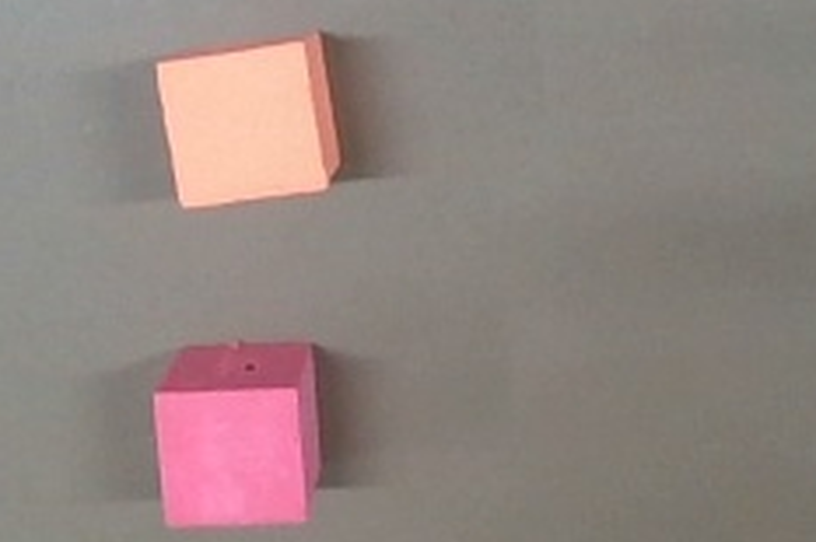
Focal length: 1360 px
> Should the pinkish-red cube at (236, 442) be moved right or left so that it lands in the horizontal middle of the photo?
Right.
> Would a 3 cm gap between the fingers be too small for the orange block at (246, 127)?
Yes.
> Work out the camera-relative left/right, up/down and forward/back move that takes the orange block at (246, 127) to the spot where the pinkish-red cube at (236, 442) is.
0.7 cm to the left, 12.9 cm down, 2.1 cm forward.
